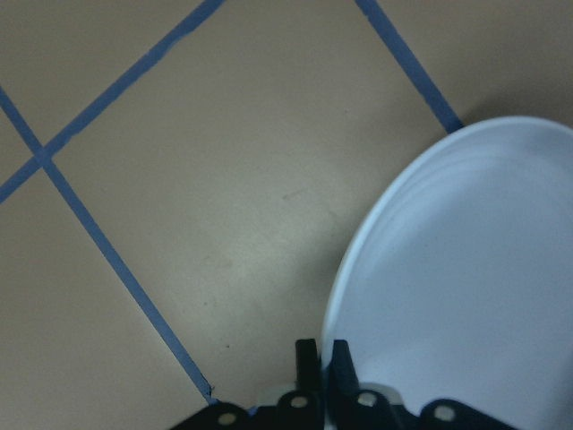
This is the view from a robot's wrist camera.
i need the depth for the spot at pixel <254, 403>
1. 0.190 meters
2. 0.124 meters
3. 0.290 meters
3
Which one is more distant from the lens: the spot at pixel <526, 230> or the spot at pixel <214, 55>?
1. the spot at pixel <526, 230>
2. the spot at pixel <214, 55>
2
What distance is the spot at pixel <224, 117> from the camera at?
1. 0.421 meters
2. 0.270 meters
2
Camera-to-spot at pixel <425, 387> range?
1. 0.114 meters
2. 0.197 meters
2
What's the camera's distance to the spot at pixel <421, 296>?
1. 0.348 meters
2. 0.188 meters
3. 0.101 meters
2
